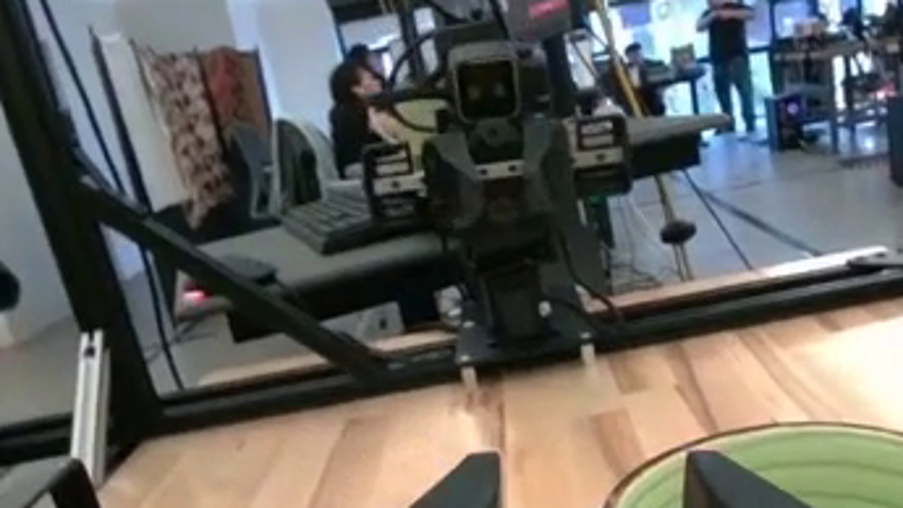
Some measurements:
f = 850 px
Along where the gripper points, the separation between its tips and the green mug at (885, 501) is 7.8cm.
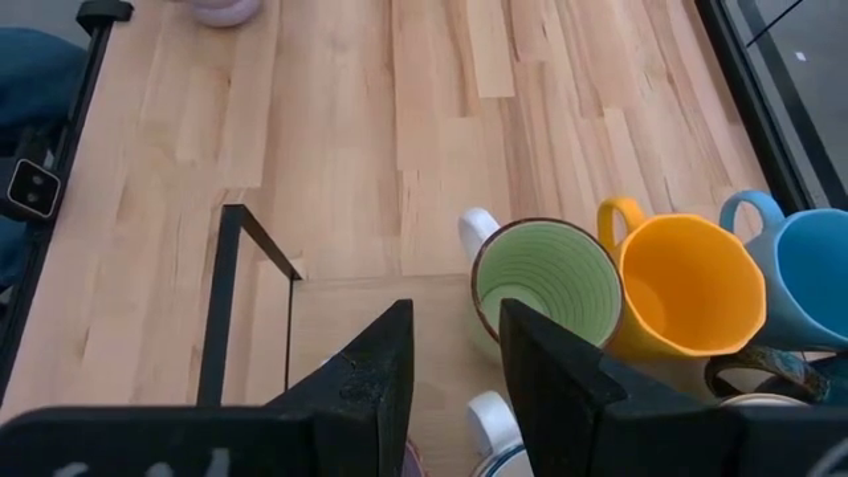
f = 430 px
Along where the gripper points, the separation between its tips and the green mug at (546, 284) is 18.7cm.
